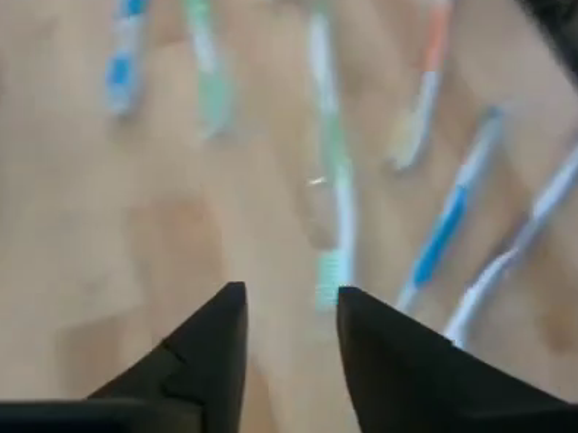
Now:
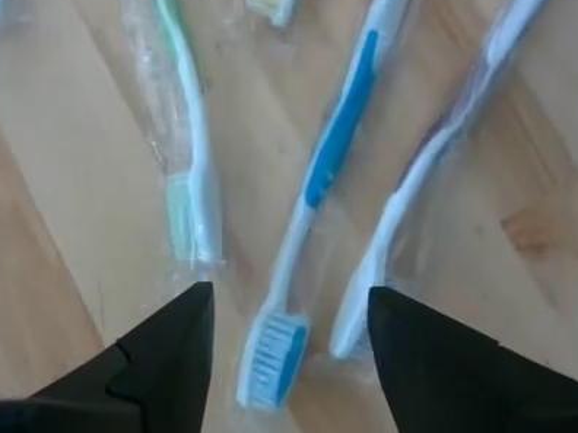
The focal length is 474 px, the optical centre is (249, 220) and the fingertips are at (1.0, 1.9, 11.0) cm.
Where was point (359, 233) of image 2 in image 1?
[445, 311]
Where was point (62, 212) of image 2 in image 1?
[241, 261]
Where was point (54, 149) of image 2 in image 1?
[242, 218]
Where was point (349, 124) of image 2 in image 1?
[443, 239]
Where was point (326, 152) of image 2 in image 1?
[427, 254]
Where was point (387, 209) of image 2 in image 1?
[465, 298]
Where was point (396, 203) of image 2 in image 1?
[471, 295]
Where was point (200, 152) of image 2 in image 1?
[345, 238]
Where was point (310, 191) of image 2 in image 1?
[415, 278]
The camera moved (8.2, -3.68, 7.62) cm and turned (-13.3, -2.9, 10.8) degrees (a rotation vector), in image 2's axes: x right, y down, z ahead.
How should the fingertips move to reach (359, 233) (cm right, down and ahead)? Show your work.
In image 1: (445, 311)
Lens distortion: small
Without the rotation = (445, 311) rotated by (13.3, 2.9, -10.8) degrees = (475, 160)
Parallax in x = 475 - 359 = 116 px
Pixels from centre = 475 - 249 = 226 px
Depth = (focal length × move right - pixels from centre × move ahead) / parallax = (474 × 8.2 - 226 × 7.62) / 116 = (3886.8 - 1722.12) / 116 = 2164.68 / 116 = 18.7 cm
Right of the camera = (x - centre x) × depth / focal length = (359 - 249) × 18.7 / 474 = 4.3 cm
Down from the camera = (y - centre y) × depth / focal length = (233 - 220) × 18.7 / 474 = 0.5 cm
Offset = (right, down, depth) - fingertips = (4.3, 0.5, 18.7) - (1.0, 1.9, 11.0) = (3.3, -1.4, 7.7) cm
Would closing now pinch that exact spot? no
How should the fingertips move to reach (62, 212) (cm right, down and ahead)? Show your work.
In image 1: (241, 261)
Lens distortion: small
Without the rotation = (241, 261) rotated by (13.3, 2.9, -10.8) degrees = (262, 150)
Parallax in x = 262 - 62 = 200 px
Pixels from centre = 262 - 249 = 13 px
Depth = (focal length × move right - pixels from centre × move ahead) / parallax = (474 × 8.2 - 13 × 7.62) / 200 = (3886.8 - 99.06) / 200 = 3787.74 / 200 = 18.9 cm
Right of the camera = (x - centre x) × depth / focal length = (62 - 249) × 18.9 / 474 = -7.5 cm
Down from the camera = (y - centre y) × depth / focal length = (212 - 220) × 18.9 / 474 = -0.3 cm
Offset = (right, down, depth) - fingertips = (-7.5, -0.3, 18.9) - (1.0, 1.9, 11.0) = (-8.5, -2.2, 7.9) cm
Would closing now pinch that exact spot? no
